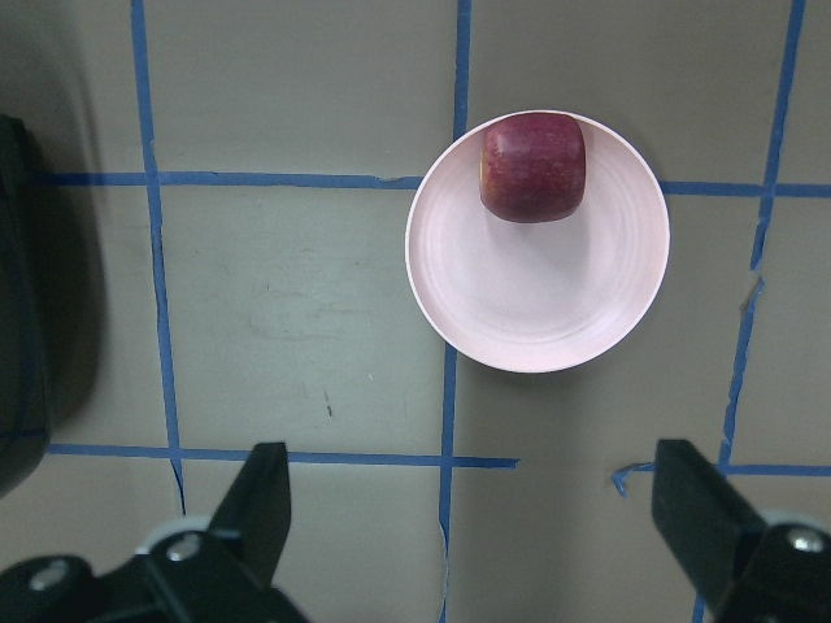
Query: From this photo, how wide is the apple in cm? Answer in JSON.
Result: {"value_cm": 6.7}
